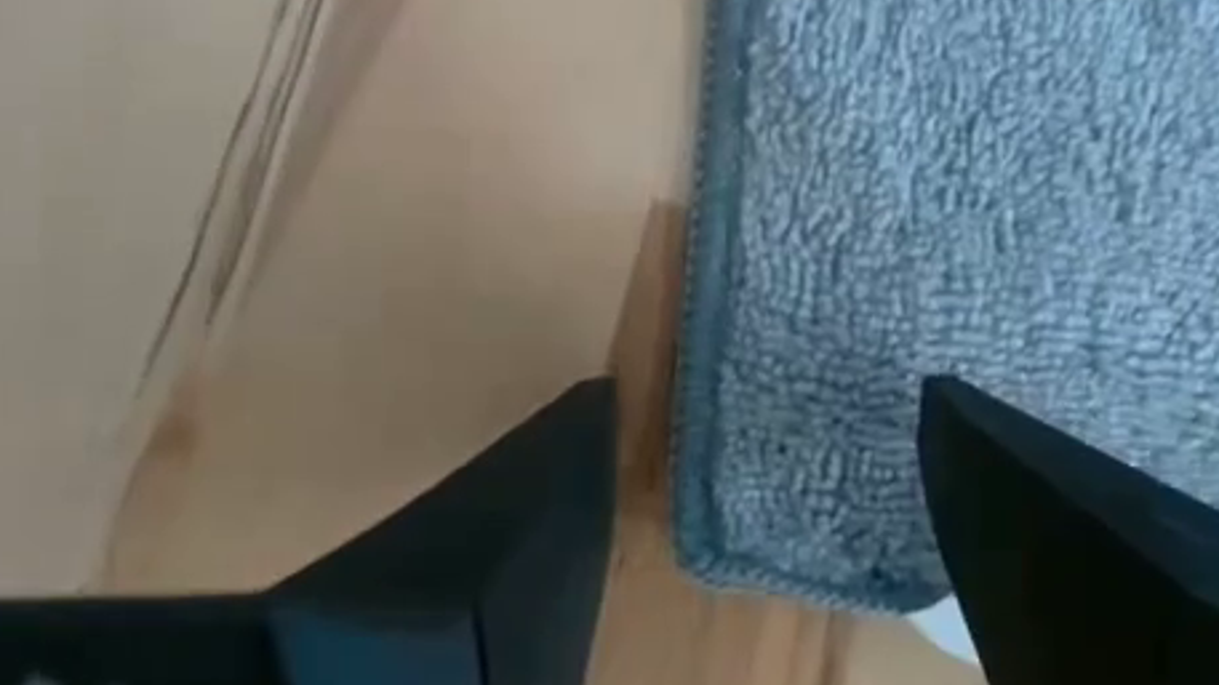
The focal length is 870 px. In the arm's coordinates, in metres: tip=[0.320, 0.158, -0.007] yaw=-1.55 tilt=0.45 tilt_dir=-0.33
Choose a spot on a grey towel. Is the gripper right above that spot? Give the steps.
Grey towel: at (1116, 153)
Where the gripper would land: (774, 413)
Error right in the picture ≈ 0.050 m
Error up in the picture ≈ 0.035 m
Picture right, in the arm's axes = (cos(yaw), sin(yaw)) = (cos(-1.55), sin(-1.55)) = (0.021, -1.000)
Picture up, in the arm's axes = (-sin(yaw), cos(yaw)) = (1.000, 0.021)
Move = error right * picture right + error up * picture up = 0.050 * (0.021, -1.000) + 0.035 * (1.000, 0.021) = (0.036, -0.049) m
New position = tip + move = (0.320, 0.158) + (0.036, -0.049) = (0.356, 0.109) m
Length of the move = sqrt(0.036^2 + (-0.049)^2) = 0.061 m
Lined up (within 0.02 m)? 0.061 >= 0.02, so no
